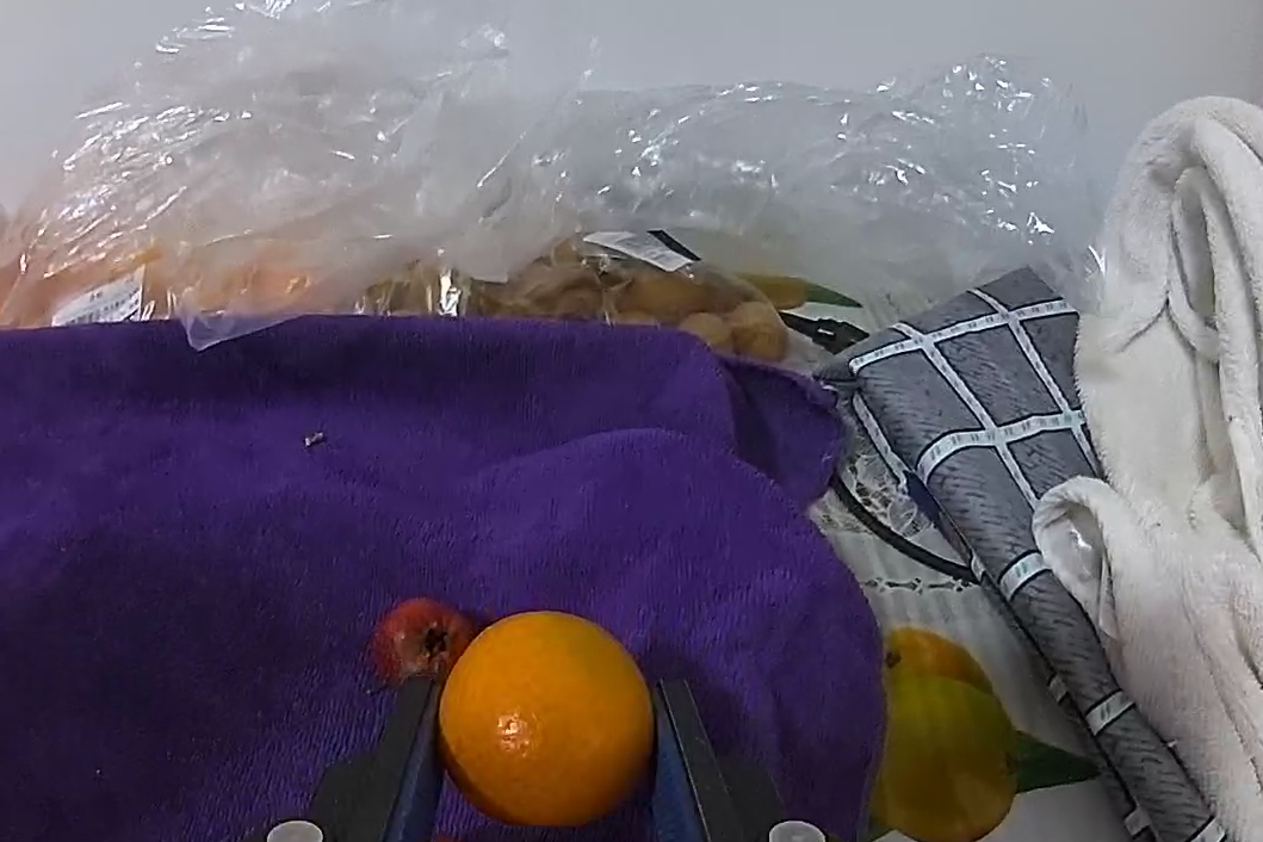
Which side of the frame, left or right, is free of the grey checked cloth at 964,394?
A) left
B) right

A

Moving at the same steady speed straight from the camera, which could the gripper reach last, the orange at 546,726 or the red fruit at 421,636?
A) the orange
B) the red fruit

B

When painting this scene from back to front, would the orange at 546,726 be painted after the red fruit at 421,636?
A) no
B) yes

B

